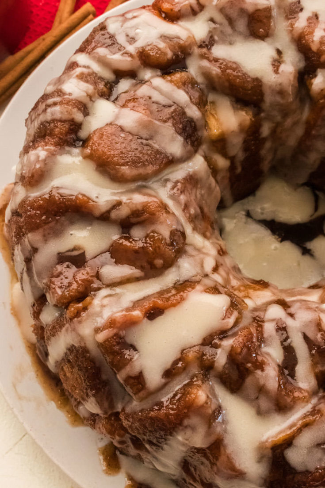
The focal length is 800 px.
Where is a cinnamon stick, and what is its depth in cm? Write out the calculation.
Location: (73, 32)
Edge pixels: (47, 55), (93, 15)
Span in pixels = √((93 − 47)² + (55 − 15)²) = 61 px
Physical span ≈ 4.0 cm
Depth = focal length × physical span ÷ span in pixels = 800 × 4.0 ÷ 61 = 52.5 cm
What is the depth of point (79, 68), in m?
0.41
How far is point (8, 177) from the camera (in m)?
0.49
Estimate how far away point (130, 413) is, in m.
0.38
